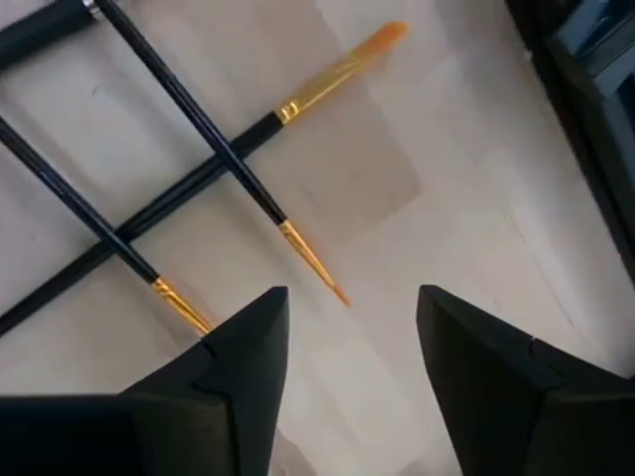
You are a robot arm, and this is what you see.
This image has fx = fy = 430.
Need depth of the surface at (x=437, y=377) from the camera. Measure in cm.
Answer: about 9.4cm
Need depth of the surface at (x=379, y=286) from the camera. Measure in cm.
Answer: about 14.5cm
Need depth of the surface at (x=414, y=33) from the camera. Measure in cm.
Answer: about 13.0cm
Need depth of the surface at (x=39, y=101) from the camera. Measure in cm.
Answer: about 11.8cm
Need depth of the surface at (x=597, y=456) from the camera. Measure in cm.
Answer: about 4.8cm
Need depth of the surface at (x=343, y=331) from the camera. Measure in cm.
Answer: about 14.7cm
